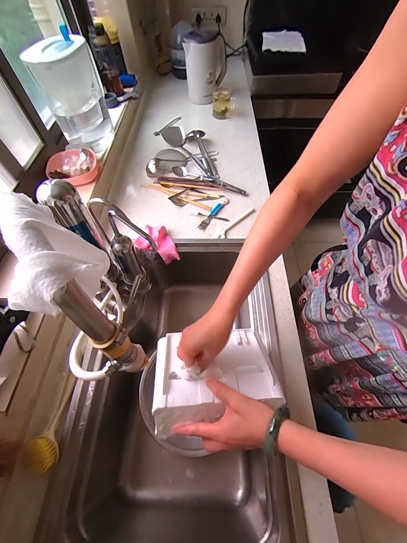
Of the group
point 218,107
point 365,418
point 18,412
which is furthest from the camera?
point 218,107

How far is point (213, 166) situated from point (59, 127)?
51.5cm

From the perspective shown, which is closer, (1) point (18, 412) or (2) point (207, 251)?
(1) point (18, 412)

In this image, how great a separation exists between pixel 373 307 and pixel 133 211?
68.5 cm

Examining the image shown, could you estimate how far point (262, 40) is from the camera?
1.232 meters

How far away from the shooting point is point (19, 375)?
42.3 cm

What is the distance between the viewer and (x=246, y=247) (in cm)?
36.2

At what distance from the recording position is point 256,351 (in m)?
0.434

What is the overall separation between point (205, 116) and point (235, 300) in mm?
1051

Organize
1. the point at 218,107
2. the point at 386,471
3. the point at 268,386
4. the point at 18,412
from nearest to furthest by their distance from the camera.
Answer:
the point at 386,471 < the point at 268,386 < the point at 18,412 < the point at 218,107

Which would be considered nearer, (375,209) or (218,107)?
(375,209)

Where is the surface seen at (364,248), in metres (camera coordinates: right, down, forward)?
(0.211, -0.030, 0.295)

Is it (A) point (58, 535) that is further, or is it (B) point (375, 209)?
(A) point (58, 535)

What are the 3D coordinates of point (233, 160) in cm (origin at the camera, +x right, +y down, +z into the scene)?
(11.9, -43.7, 89.2)

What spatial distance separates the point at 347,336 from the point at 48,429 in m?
0.582

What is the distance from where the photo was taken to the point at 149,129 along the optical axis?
103.3cm

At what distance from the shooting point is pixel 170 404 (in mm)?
342

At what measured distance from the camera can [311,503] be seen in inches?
15.14

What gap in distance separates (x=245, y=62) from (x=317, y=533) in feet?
6.625

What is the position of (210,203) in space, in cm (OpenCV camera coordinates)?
(2.4, -22.8, 75.7)

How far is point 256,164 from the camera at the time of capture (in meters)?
0.863

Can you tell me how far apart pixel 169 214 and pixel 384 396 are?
694mm

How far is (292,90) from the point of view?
1.110 metres
